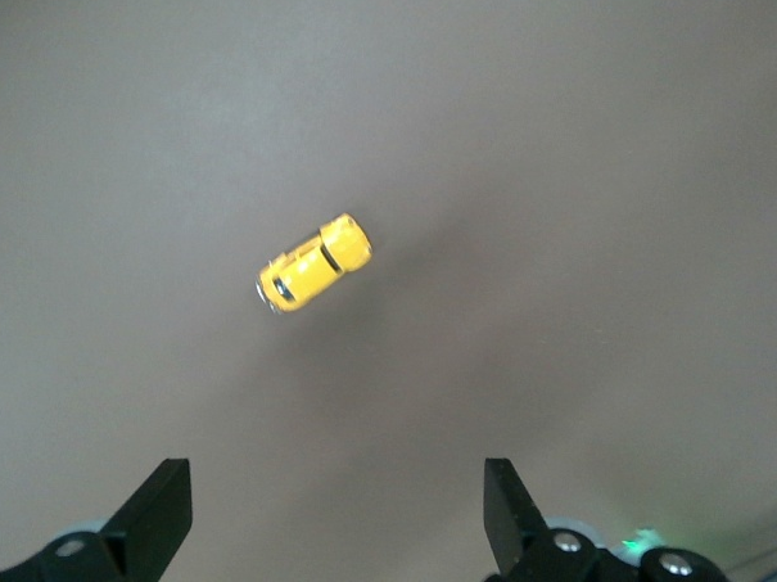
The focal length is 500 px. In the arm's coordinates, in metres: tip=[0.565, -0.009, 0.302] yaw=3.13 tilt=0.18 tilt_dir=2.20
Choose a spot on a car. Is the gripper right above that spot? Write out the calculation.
Car: pixel (316, 262)
Going straight down, the gripper lands at: (322, 274)
Gap right in the image: about -0.005 m
Gap up in the image: about 0.011 m
Image right, in the arm's axes = (cos(yaw), sin(yaw)) = (cos(3.13), sin(3.13)) = (-1.000, 0.012)
Image up, in the arm's axes = (-sin(yaw), cos(yaw)) = (-0.012, -1.000)
Move = gap right * image right + gap up * image up = -0.005 * (-1.000, 0.012) + 0.011 * (-0.012, -1.000) = (0.005, -0.011) m
New position = tip + move = (0.565, -0.009) + (0.005, -0.011) = (0.570, -0.020) m
Length of the move = sqrt(0.005^2 + (-0.011)^2) = 0.012 m
Lined up (within 0.02 m)? 0.012 < 0.02, so yes
